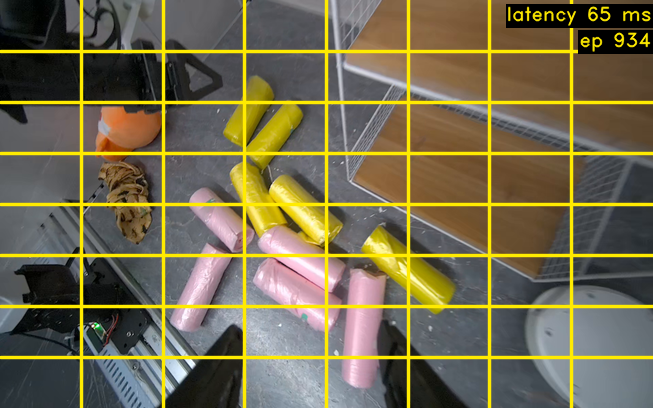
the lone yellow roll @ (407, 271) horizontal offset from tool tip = 128 mm right
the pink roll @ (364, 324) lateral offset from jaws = 66 mm right
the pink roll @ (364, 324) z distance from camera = 316 mm
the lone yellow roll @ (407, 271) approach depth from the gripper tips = 186 mm
